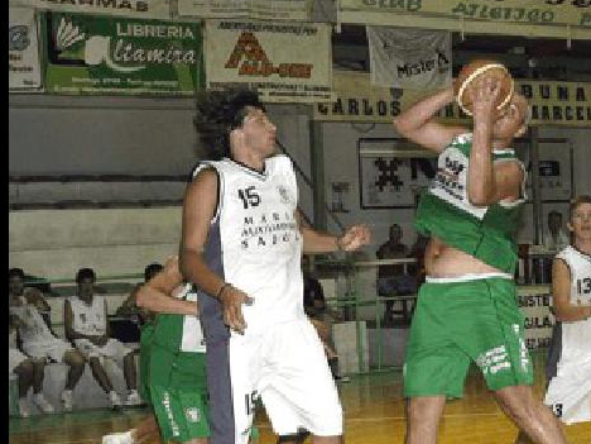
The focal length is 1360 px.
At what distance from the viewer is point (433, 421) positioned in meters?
5.65

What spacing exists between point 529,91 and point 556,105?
0.73 meters

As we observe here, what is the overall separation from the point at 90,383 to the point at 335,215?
8378 mm

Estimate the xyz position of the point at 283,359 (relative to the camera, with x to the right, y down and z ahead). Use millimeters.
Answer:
(-50, 567, 5582)

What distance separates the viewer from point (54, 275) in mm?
18538

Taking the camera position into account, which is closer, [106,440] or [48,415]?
[106,440]

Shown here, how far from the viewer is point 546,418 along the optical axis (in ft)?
18.3

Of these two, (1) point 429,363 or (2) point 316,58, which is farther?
(2) point 316,58

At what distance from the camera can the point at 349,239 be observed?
5.77 m

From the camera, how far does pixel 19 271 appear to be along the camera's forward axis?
1544cm

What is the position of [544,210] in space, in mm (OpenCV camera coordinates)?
(4749, -220, 25623)

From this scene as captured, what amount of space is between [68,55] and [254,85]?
2426 mm

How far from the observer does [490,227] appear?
19.0ft

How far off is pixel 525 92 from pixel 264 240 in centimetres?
1625

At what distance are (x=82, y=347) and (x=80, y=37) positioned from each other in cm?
429

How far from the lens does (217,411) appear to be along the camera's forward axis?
534 cm

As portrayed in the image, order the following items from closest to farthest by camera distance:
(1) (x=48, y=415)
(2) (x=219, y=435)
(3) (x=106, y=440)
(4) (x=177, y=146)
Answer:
(2) (x=219, y=435)
(3) (x=106, y=440)
(1) (x=48, y=415)
(4) (x=177, y=146)

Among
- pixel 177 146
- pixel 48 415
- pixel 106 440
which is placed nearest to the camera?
pixel 106 440

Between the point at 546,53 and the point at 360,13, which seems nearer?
the point at 360,13

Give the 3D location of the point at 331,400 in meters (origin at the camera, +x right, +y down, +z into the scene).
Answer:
(0.15, 0.74, 5.65)

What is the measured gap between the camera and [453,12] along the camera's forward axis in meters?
19.6

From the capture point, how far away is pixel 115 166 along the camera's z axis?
2096cm

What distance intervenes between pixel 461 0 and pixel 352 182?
16.0 ft
